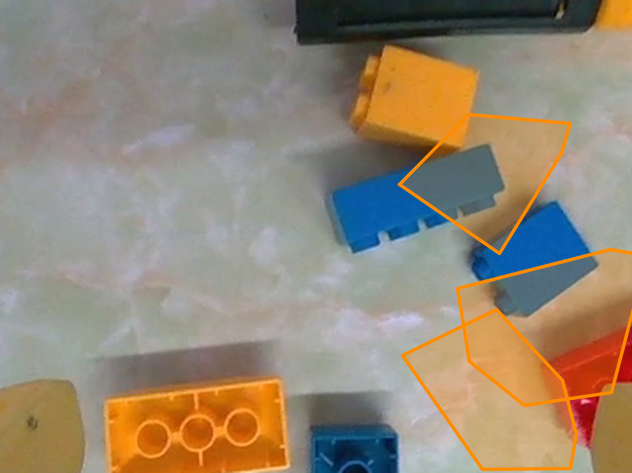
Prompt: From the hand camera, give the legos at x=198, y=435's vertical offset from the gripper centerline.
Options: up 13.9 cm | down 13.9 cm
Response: down 13.9 cm

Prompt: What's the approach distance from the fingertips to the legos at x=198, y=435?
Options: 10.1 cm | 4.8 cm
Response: 10.1 cm

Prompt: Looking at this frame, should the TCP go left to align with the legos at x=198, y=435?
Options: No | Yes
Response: Yes

